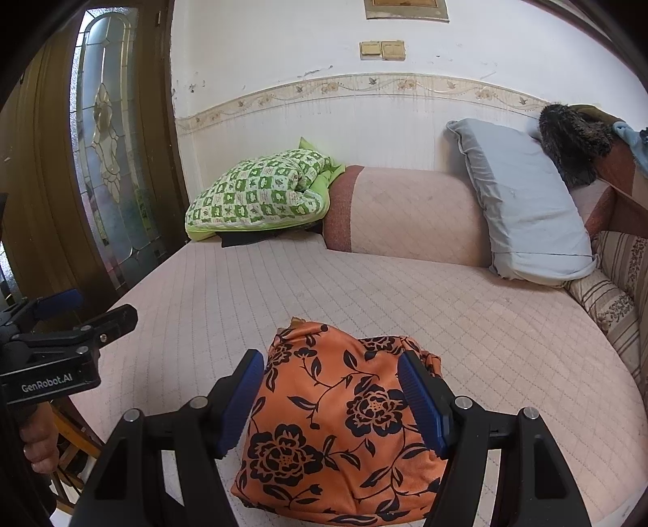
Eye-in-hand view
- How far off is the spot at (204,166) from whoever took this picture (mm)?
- 1135 millimeters
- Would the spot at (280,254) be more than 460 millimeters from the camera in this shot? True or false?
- True
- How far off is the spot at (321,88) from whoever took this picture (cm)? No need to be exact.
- 78 centimeters
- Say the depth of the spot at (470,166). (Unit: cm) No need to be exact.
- 62 centimeters
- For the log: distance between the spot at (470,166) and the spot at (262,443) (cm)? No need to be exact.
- 84 centimeters
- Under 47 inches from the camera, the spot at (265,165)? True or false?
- True
